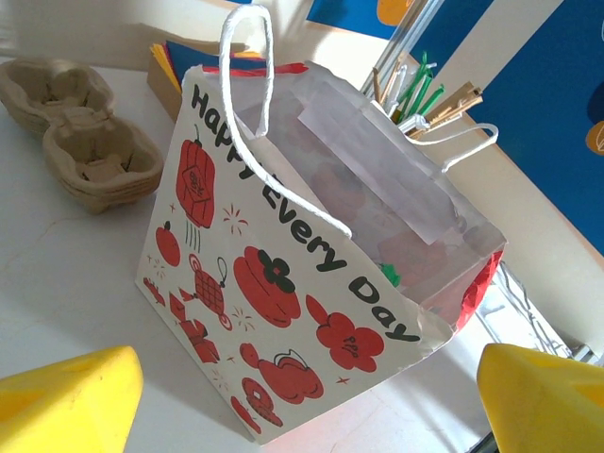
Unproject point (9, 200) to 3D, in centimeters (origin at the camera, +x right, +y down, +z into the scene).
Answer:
(-30.9, -2.7, 38.7)

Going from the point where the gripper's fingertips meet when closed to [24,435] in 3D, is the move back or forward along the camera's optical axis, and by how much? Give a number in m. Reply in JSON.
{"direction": "back", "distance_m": 0.035}

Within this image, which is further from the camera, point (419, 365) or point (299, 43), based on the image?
point (299, 43)

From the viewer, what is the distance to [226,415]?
0.35 m

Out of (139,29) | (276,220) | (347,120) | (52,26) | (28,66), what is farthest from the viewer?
(139,29)

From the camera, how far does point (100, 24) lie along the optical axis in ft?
1.83

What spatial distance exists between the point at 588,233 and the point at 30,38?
3.109 ft

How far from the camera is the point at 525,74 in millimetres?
695

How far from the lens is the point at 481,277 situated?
0.723 feet

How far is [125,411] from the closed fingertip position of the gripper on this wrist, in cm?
4.5

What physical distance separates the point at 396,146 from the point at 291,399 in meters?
0.20

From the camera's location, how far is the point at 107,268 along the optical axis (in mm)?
387

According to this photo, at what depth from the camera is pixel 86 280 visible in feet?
1.22

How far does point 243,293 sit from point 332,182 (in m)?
0.13

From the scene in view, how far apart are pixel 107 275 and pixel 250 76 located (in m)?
0.26

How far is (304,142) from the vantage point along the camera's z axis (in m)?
0.33

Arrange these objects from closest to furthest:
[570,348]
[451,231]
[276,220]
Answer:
1. [276,220]
2. [451,231]
3. [570,348]

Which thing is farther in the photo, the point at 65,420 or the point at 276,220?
the point at 276,220

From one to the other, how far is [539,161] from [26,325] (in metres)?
0.81

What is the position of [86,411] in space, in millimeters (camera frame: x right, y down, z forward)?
(-43, 37, 73)

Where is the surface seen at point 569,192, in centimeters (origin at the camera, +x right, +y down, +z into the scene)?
(48.2, -6.1, 66.3)

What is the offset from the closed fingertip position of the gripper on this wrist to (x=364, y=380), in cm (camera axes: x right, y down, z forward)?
(3.4, 5.5, 12.1)

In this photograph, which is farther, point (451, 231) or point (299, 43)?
point (299, 43)

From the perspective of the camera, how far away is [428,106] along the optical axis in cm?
64.9

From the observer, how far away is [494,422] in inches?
3.46

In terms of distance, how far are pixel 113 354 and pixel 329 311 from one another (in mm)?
137

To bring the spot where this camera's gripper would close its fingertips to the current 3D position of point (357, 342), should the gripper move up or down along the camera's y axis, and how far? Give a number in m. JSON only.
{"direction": "down", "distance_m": 0.029}
